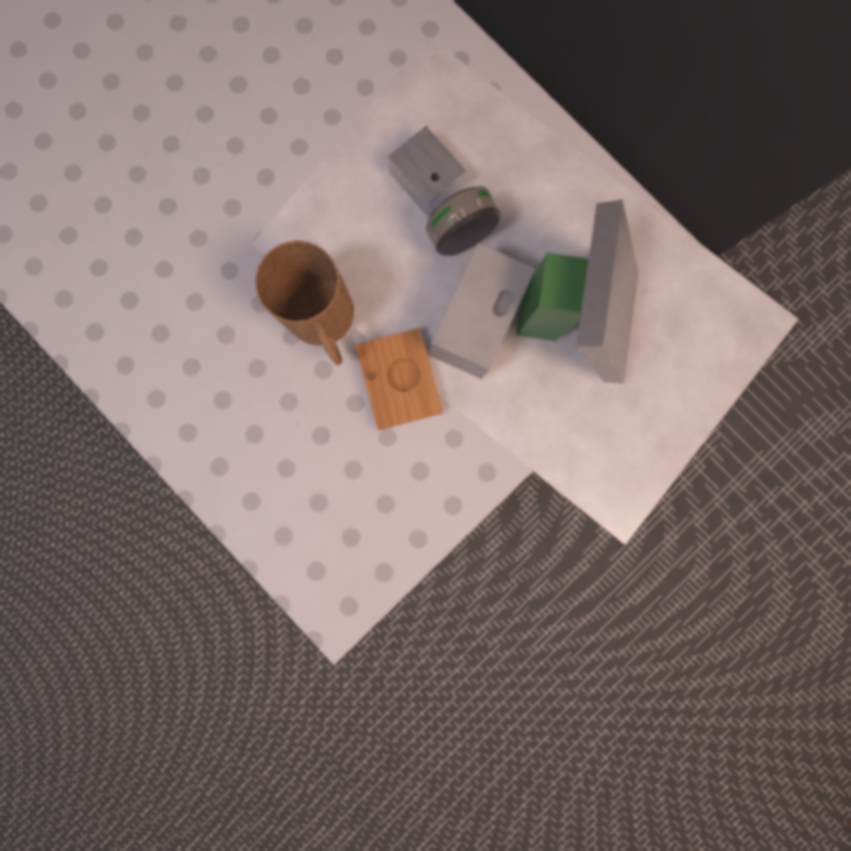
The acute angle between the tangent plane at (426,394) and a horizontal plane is 0 degrees.
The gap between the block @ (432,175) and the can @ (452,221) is 2.7 cm.
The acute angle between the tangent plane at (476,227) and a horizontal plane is 90 degrees.
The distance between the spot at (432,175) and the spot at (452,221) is 10.0 cm.
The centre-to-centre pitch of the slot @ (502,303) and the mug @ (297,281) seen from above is 21.8 cm.
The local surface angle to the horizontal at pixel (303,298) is 1 degree.
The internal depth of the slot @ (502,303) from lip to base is 1.1 cm.
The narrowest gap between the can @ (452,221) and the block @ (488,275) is 2.1 cm.
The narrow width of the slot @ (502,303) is 1.7 cm.
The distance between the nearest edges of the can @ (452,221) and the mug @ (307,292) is 11.3 cm.
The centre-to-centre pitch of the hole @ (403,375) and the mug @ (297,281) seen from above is 13.5 cm.
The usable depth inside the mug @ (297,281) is 9.9 cm.
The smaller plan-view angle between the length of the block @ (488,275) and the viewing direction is 23 degrees.
